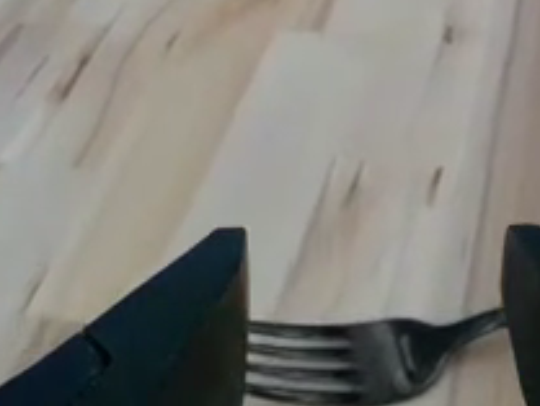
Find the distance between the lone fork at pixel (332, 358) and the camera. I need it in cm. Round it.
24 cm.
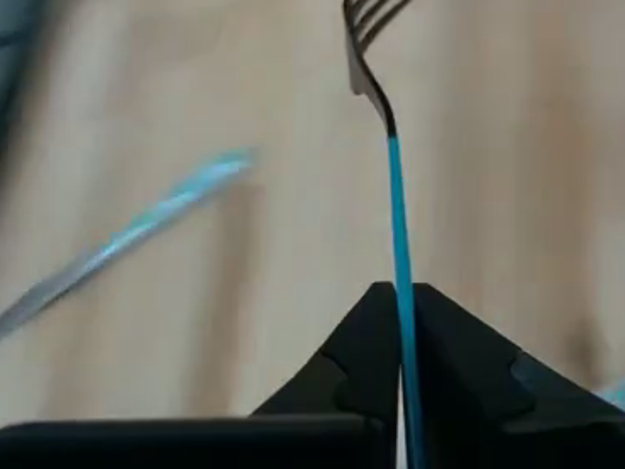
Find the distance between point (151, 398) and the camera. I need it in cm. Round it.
31 cm.
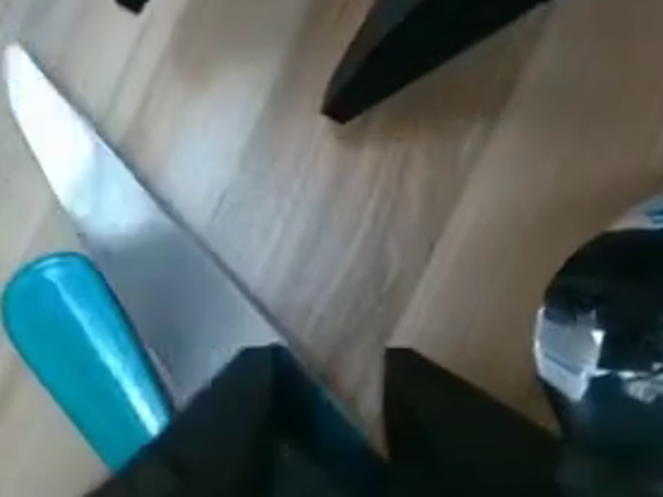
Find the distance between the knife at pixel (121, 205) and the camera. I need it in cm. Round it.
12 cm.
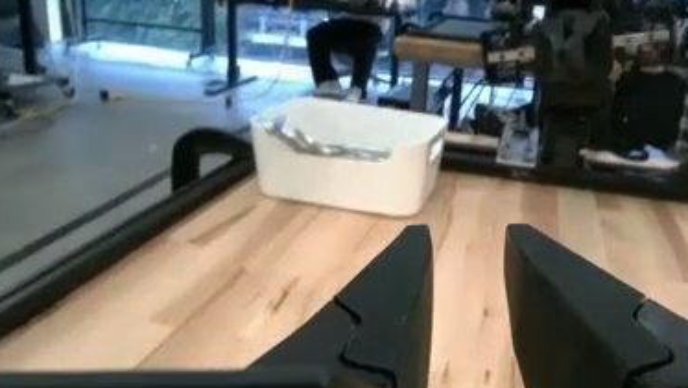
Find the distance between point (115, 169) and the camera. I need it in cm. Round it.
313 cm.
